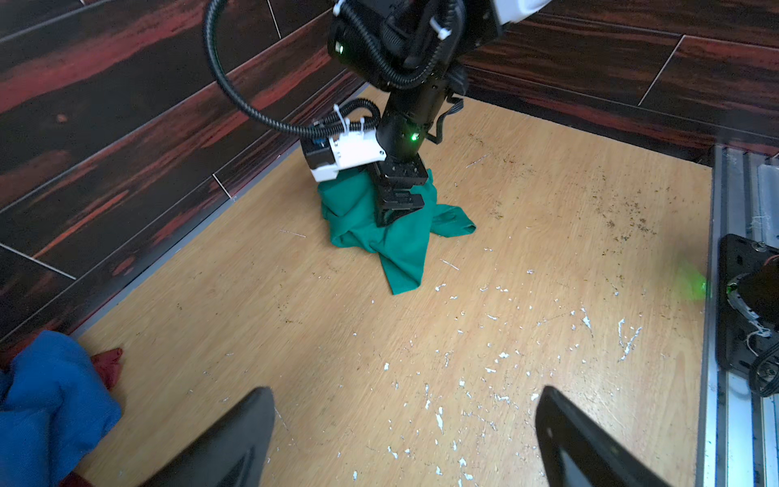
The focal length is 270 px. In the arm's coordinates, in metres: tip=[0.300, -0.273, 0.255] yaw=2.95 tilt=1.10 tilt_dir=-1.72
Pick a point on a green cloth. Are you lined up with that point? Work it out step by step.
Green cloth: pixel (399, 242)
Where the gripper would land, going straight down: (408, 440)
Offset right in the image ≈ -0.004 m
Offset up in the image ≈ 0.223 m
Image right, in the arm's axes = (cos(yaw), sin(yaw)) = (cos(2.95), sin(2.95)) = (-0.982, 0.190)
Image up, in the arm's axes = (-sin(yaw), cos(yaw)) = (-0.190, -0.982)
Move = offset right × image right + offset up × image up = -0.004 × (-0.982, 0.190) + 0.223 × (-0.190, -0.982) = (-0.038, -0.220) m
Goal = tip + move = (0.300, -0.273) + (-0.038, -0.220) = (0.262, -0.493) m
Length of the move = √((-0.038)² + (-0.220)²) = 0.223 m
Lined up (within 0.02 m)? 0.223 ≥ 0.02, so no
